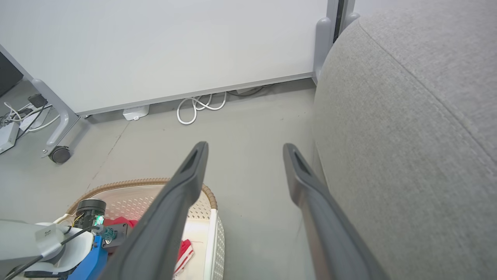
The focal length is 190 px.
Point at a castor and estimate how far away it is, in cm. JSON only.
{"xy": [60, 154], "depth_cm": 65.0}
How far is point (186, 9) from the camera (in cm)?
48.7
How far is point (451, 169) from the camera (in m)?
0.111
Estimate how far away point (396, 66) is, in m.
0.172
